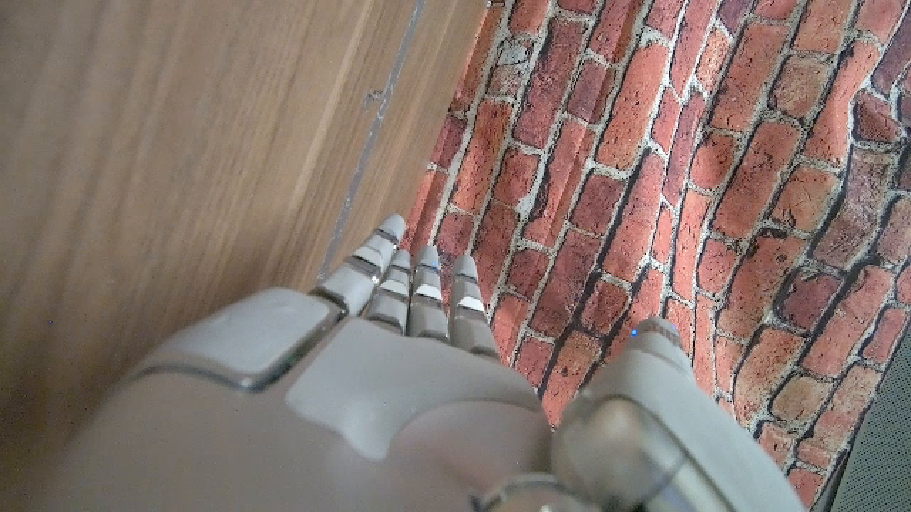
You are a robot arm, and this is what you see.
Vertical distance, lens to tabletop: 11.4 cm
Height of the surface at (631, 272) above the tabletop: 37.2 cm
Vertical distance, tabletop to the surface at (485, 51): 2.8 cm
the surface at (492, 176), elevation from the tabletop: 11.1 cm
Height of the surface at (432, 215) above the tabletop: 3.5 cm
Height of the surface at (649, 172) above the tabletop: 33.9 cm
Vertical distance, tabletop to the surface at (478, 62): 2.2 cm
